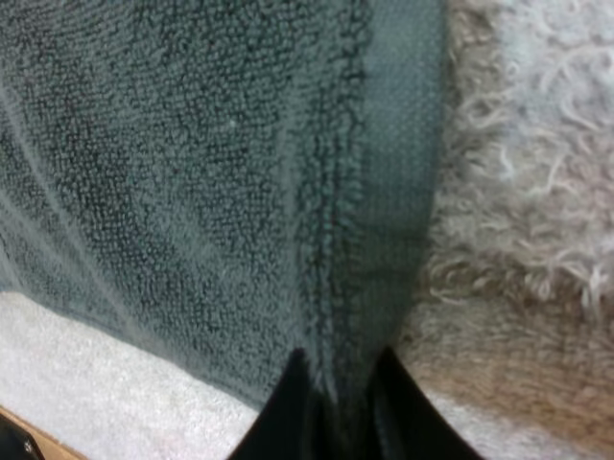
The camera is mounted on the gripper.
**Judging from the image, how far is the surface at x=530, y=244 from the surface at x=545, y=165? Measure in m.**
approximately 0.013 m

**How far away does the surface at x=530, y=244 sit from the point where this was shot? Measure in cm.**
approximately 9.0 cm

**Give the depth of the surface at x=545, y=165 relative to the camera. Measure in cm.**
approximately 8.4 cm

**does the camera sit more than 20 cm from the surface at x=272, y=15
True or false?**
false

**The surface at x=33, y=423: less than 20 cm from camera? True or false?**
false

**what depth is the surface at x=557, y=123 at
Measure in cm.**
approximately 8.1 cm

